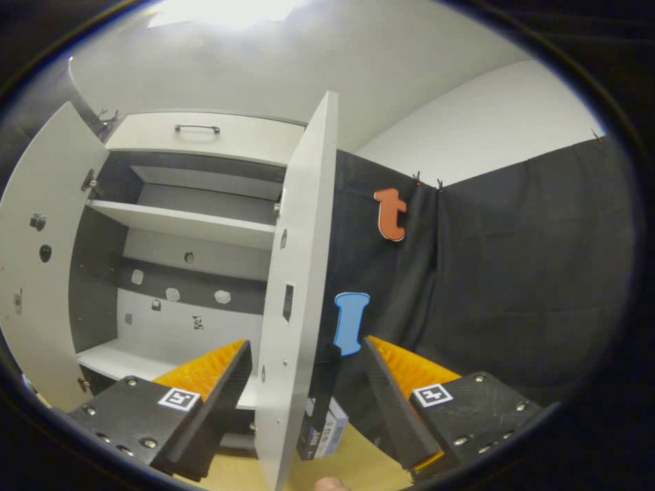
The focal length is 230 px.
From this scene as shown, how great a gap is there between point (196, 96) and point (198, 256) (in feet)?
5.663

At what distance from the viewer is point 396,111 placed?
1.516 meters

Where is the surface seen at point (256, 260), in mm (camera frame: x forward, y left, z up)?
(683, 226, -54)

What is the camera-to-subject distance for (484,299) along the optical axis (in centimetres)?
67.1

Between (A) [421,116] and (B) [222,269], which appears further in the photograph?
(A) [421,116]

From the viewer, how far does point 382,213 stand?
90.5cm

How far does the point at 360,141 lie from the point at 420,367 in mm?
2283

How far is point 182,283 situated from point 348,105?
1843mm

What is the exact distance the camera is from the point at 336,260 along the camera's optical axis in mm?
821

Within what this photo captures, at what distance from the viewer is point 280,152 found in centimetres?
44.4

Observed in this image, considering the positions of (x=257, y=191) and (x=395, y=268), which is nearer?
(x=257, y=191)

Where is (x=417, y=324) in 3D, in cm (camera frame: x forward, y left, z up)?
(86.8, -40.2, -38.9)

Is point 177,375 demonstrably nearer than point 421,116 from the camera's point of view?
Yes

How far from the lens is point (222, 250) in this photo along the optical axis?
648mm

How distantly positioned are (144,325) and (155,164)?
561mm

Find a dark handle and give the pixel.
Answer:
[322,393]

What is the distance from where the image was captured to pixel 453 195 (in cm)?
93.4

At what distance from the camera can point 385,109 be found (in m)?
1.519
